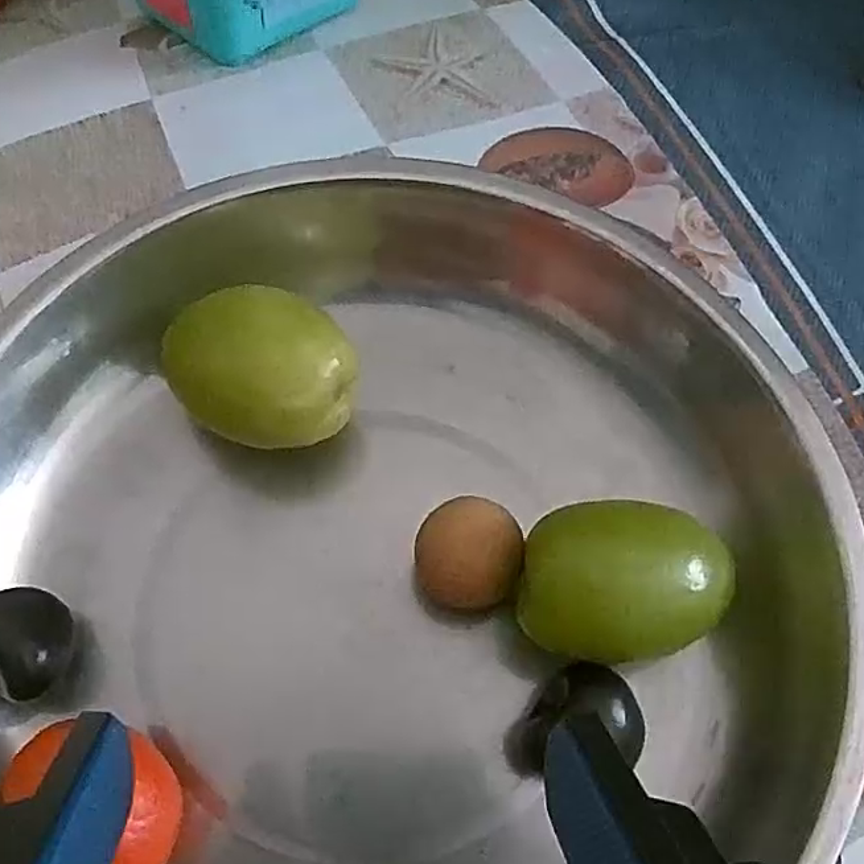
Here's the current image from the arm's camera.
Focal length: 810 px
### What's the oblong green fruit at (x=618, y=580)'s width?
0.035m

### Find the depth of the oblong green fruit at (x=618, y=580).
0.159m

